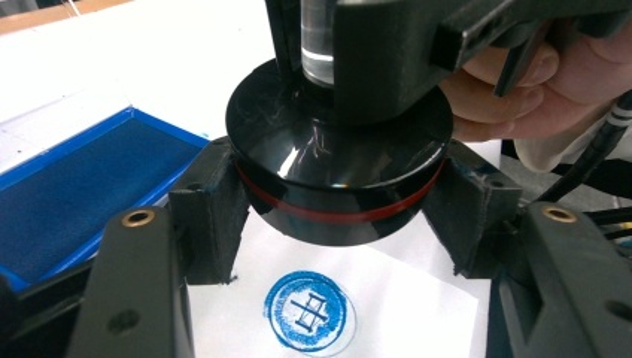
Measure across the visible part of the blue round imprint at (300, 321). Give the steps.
Actual size ≈ 4.1 cm
Endpoints: (277, 337), (343, 293)
Size in the image = sqrt((343 - 277)^2 + (337 - 293)^2) = 79 px
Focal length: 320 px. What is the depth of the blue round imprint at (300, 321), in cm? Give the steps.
Depth = focal length * actual size / size in the image = 320 * 4.1 / 79 = 16.6 cm
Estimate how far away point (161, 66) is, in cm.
32.8
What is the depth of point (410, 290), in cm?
18.3
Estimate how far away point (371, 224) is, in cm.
7.1
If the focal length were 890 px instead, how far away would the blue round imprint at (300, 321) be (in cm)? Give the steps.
Depth = focal length * actual size / size in the image = 890 * 4.1 / 79 = 46.2 cm
